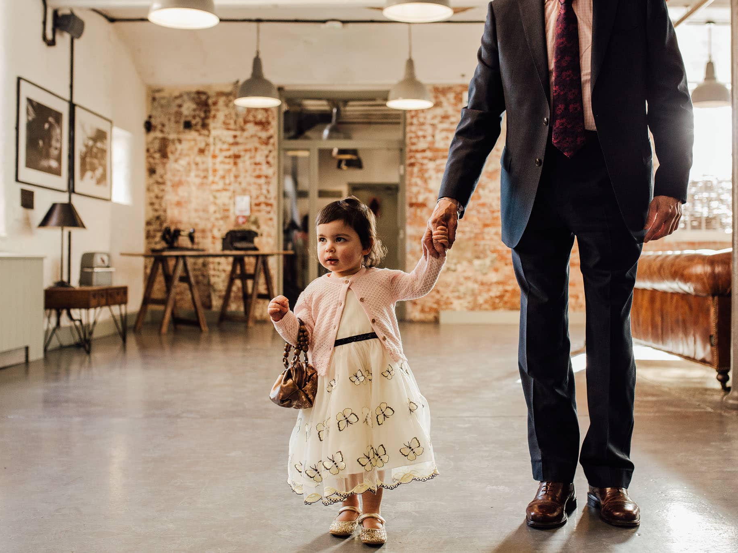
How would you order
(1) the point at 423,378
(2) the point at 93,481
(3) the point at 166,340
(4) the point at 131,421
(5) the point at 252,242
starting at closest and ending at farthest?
(2) the point at 93,481 → (4) the point at 131,421 → (1) the point at 423,378 → (3) the point at 166,340 → (5) the point at 252,242

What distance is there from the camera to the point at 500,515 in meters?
1.88

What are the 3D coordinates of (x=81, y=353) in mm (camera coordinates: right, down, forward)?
(-2460, 655, 5548)

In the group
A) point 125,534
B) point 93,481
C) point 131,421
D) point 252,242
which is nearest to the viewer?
point 125,534

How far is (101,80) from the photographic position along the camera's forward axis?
286 inches

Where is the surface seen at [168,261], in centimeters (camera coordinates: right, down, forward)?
(-264, -19, 857)

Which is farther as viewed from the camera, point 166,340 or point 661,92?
point 166,340

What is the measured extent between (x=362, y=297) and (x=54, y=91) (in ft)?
18.3

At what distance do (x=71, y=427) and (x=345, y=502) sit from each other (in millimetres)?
1713

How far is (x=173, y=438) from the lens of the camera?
2771 mm

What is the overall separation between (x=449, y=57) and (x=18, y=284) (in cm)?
594

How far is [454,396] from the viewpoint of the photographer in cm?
369

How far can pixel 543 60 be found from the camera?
5.81ft

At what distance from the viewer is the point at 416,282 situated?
177 centimetres

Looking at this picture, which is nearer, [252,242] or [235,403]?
[235,403]

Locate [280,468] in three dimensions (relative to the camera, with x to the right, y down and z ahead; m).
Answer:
(-0.32, 0.69, 2.35)

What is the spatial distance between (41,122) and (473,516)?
5573 mm

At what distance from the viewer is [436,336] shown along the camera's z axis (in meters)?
7.07

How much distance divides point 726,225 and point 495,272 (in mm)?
3229

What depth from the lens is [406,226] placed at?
8.89 metres

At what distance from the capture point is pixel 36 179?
5803mm

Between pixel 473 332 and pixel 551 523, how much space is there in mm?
5710

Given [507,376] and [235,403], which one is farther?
[507,376]
